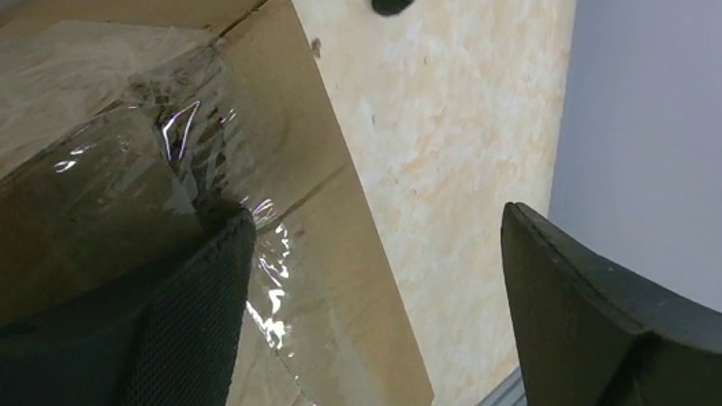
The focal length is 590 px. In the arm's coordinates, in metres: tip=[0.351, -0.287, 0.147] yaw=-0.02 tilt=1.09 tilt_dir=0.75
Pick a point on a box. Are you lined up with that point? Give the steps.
Box: at (6, 167)
Spot straight below the gripper: (314, 202)
Error right in the image ≈ -0.072 m
Error up in the image ≈ 0.024 m
Image right, in the arm's axes = (cos(yaw), sin(yaw)) = (cos(-0.02), sin(-0.02)) = (1.000, -0.020)
Image up, in the arm's axes = (-sin(yaw), cos(yaw)) = (0.020, 1.000)
Move = error right * image right + error up * image up = -0.072 * (1.000, -0.020) + 0.024 * (0.020, 1.000) = (-0.072, 0.025) m
Target = tip + move = (0.351, -0.287) + (-0.072, 0.025) = (0.279, -0.262) m
Distance to move = sqrt((-0.072)^2 + 0.025^2) = 0.076 m
Lined up (within 0.02 m)? 0.076 >= 0.02, so no
